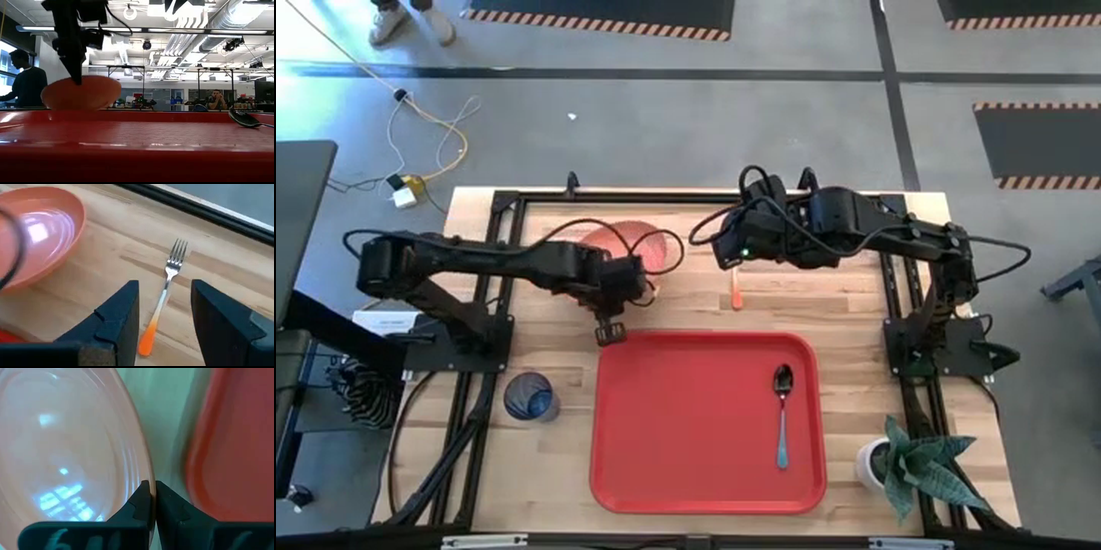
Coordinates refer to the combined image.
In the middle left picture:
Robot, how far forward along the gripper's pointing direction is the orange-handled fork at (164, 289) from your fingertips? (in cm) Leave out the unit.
29.0
